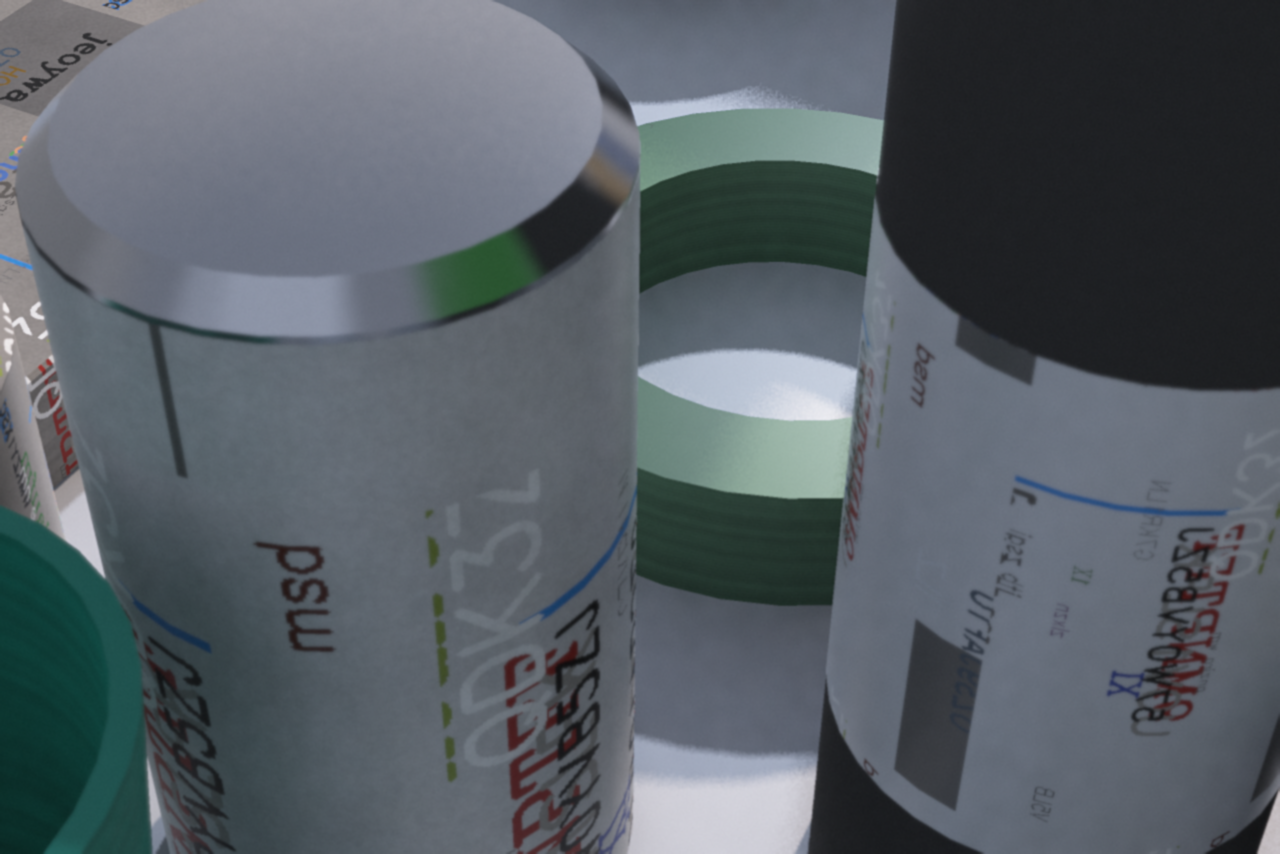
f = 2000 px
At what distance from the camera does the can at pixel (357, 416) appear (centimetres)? The can at pixel (357, 416) sits about 19.7 cm away.
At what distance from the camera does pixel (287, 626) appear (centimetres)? Pixel (287, 626) sits about 21.6 cm away.
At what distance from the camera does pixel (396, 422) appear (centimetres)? Pixel (396, 422) sits about 19.8 cm away.
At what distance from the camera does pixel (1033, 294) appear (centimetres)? Pixel (1033, 294) sits about 19.0 cm away.
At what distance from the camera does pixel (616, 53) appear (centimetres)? Pixel (616, 53) sits about 45.8 cm away.
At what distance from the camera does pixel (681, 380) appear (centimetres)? Pixel (681, 380) sits about 37.0 cm away.
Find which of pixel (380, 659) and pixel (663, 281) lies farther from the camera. The farther one is pixel (663, 281).
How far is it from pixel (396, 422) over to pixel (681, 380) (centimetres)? 17.5 cm
